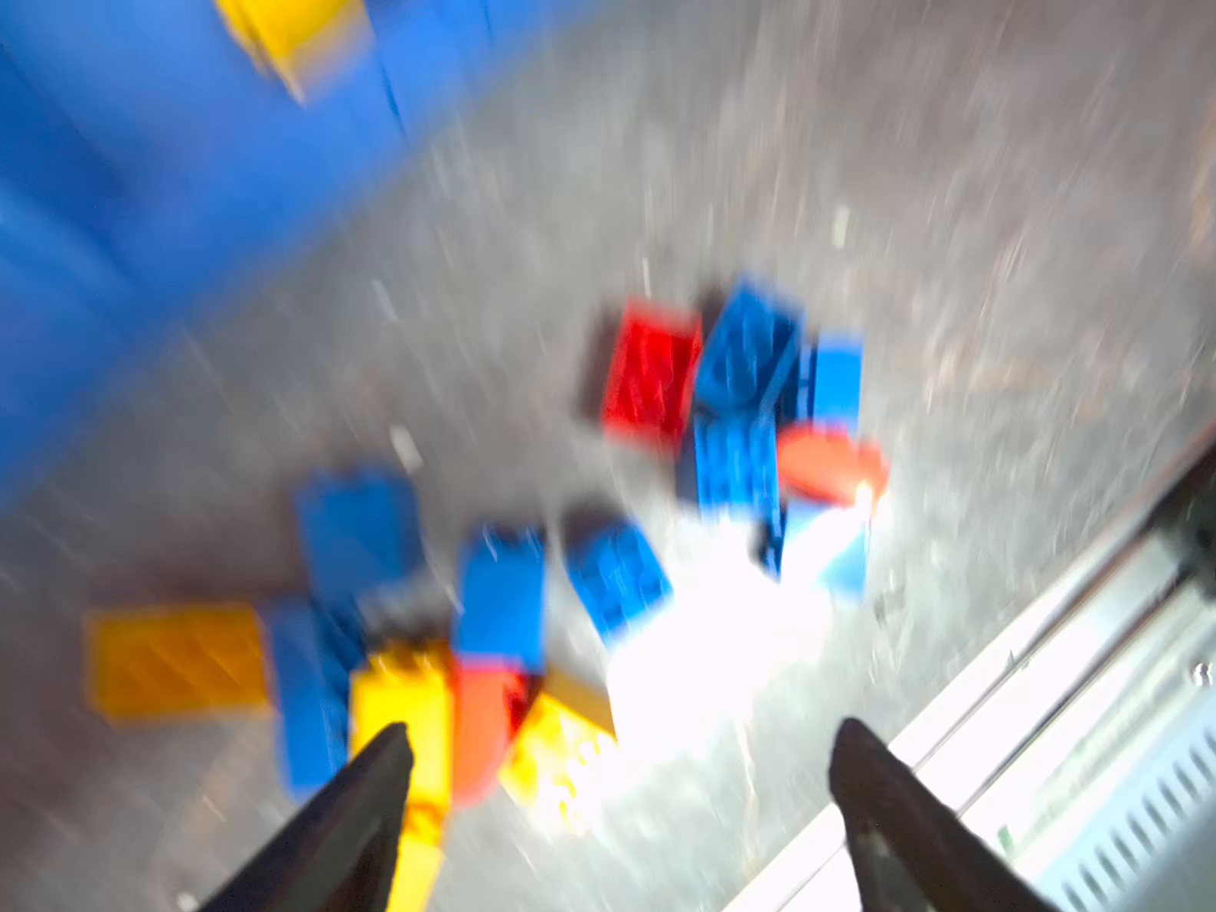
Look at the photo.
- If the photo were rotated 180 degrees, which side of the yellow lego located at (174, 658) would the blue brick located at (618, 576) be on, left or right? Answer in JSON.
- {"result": "left"}
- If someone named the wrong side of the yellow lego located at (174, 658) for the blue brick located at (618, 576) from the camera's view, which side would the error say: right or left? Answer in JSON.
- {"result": "left"}
